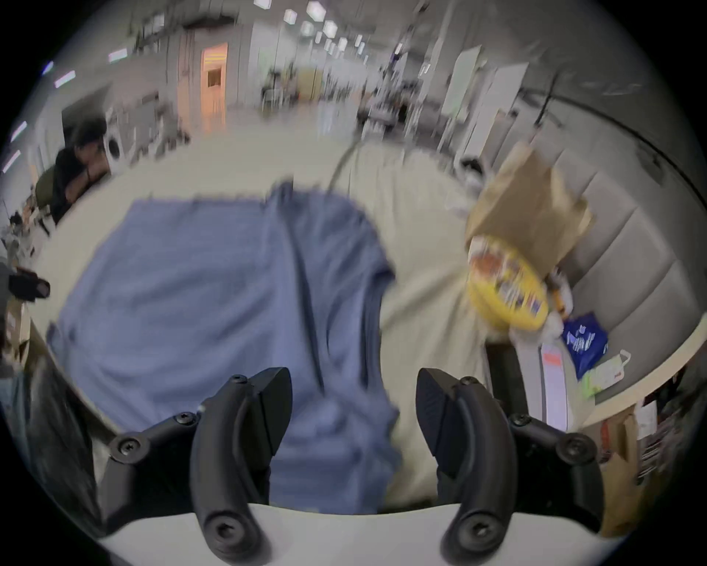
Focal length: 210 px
viewer distance to the point at (422, 121): 12.3 ft
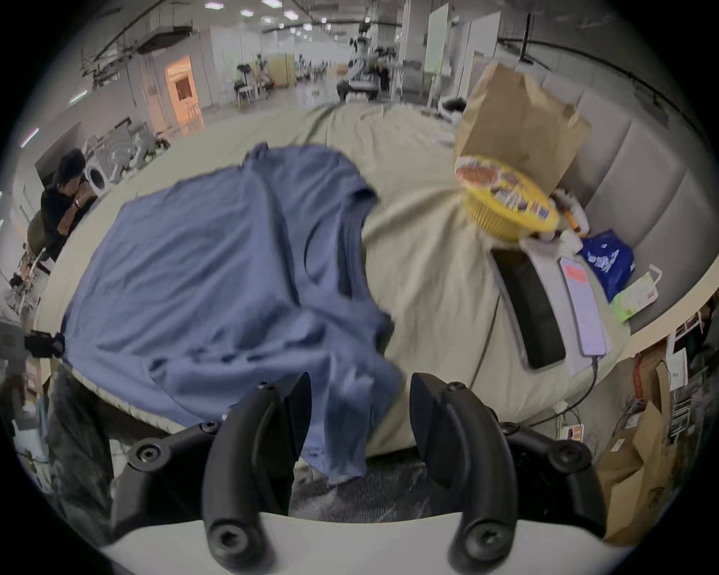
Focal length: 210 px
viewer distance to the point at (514, 291): 0.7 ft
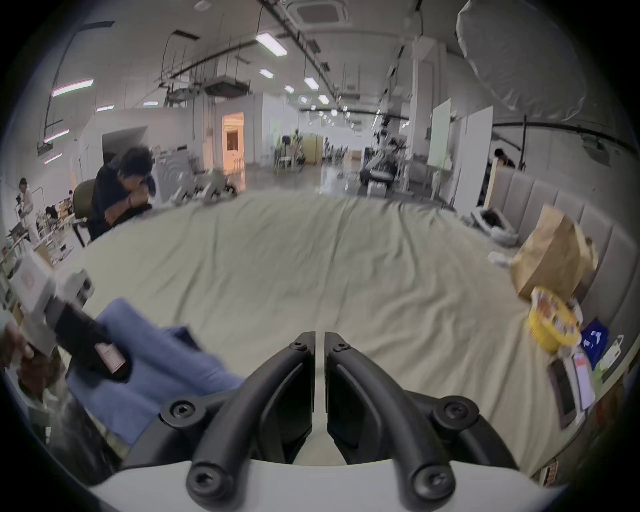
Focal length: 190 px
viewer distance to the point at (322, 120): 18.6 ft
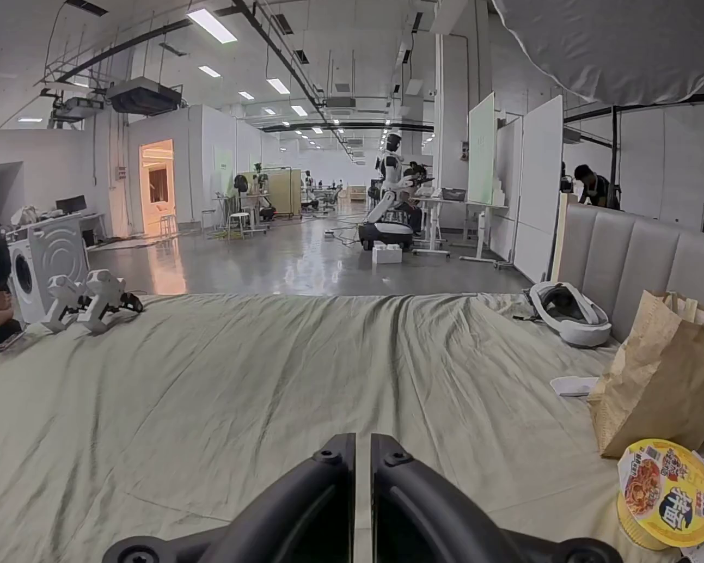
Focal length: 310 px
viewer distance to the point at (532, 74): 17.1 ft
